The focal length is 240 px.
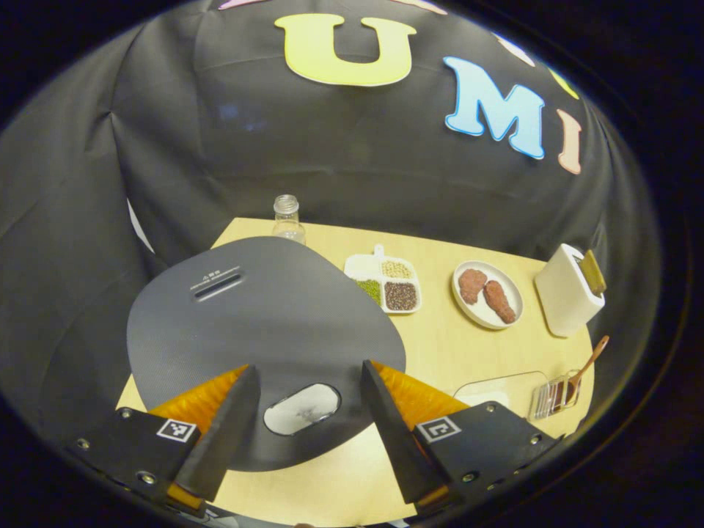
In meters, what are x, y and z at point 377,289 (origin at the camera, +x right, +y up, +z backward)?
(0.054, -0.059, -0.484)

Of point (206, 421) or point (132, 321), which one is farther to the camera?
point (132, 321)

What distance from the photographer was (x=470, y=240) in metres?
0.751

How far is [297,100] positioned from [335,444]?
0.668 m

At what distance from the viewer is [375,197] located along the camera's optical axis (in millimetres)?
631

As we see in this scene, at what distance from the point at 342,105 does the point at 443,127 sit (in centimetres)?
26.3

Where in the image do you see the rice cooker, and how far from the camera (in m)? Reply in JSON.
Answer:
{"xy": [265, 345], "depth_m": 0.171}

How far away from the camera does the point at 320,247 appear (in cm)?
60.1

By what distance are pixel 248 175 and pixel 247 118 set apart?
0.619 feet

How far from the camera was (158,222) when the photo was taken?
0.615 metres

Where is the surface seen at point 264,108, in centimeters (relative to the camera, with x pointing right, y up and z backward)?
(-18.8, 43.8, -42.2)

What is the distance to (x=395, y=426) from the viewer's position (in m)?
0.081

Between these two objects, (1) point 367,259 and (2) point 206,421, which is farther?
(1) point 367,259

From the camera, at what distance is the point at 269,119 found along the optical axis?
44.7cm

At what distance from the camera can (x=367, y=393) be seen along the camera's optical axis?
13.2 cm

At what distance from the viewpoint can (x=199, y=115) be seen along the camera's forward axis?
0.398 meters

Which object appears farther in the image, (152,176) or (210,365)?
(152,176)

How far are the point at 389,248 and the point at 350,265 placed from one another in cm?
15.4
